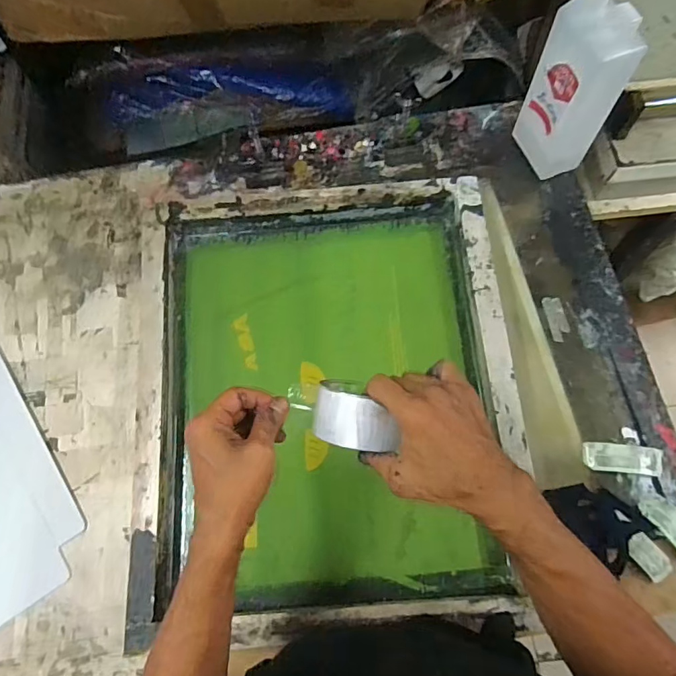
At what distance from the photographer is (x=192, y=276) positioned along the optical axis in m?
0.68

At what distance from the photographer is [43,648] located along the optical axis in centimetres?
52.5

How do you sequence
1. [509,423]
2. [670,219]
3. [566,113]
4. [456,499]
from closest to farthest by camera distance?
[456,499] → [509,423] → [566,113] → [670,219]

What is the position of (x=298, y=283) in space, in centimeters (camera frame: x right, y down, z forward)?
(-5.5, -7.3, 68.0)

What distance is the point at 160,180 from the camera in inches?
29.27

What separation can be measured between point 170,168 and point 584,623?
29.28 inches

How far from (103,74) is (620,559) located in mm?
1071

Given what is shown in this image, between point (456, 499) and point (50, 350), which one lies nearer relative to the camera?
point (456, 499)

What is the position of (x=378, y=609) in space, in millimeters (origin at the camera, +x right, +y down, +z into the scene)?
(41, 283, 494)

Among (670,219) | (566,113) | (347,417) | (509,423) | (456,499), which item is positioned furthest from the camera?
(670,219)

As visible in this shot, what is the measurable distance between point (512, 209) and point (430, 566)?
19.87 inches

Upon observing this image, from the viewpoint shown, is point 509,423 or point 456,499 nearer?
point 456,499

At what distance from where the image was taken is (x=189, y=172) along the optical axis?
745mm

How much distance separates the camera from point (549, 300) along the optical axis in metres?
0.65

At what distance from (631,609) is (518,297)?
0.43m

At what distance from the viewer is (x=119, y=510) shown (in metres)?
0.58

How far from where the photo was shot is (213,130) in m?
0.99

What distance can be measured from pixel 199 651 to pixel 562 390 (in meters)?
0.52

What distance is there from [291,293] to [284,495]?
26.7 centimetres

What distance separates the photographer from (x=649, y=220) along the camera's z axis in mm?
820

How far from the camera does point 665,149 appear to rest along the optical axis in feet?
2.40

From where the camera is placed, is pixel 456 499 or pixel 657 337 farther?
pixel 657 337

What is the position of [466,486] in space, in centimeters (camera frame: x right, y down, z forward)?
(9.6, 11.1, 36.0)
